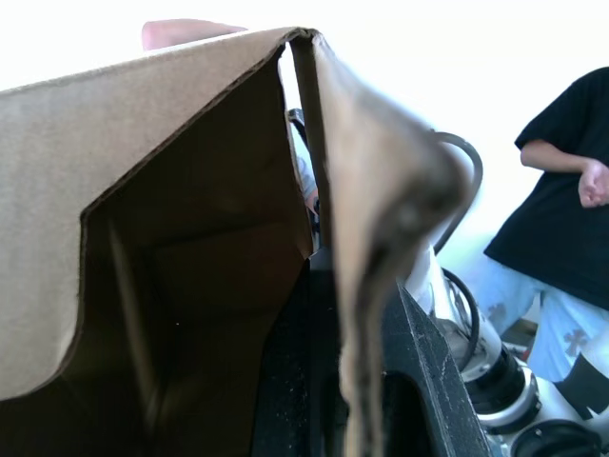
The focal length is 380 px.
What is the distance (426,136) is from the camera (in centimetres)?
6.3

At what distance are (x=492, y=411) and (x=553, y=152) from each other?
81.3cm

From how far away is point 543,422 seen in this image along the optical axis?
289mm

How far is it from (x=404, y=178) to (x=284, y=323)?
34mm

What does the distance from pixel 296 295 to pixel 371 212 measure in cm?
2.4

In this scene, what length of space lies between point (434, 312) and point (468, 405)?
0.667 feet

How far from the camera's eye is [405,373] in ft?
0.203

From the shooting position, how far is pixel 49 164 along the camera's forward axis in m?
0.055

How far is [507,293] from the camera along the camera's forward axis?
1000mm

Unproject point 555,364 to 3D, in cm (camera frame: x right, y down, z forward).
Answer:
(62.6, 34.1, 93.0)

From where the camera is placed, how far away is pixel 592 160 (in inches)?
34.15

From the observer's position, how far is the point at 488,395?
28.4cm

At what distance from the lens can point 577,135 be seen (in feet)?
2.887

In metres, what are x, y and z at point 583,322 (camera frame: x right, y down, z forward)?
(0.675, 0.229, 0.900)

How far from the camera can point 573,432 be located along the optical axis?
0.284 metres

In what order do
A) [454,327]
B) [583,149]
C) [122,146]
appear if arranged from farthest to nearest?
1. [583,149]
2. [454,327]
3. [122,146]

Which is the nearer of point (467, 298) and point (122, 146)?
point (122, 146)

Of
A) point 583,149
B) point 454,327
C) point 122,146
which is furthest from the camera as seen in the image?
point 583,149

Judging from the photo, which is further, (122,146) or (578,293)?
(578,293)

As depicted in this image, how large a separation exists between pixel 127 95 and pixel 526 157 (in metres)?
1.032

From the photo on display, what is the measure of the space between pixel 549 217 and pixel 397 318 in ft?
3.372

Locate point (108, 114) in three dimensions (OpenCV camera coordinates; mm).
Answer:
(-29, -16, 55)
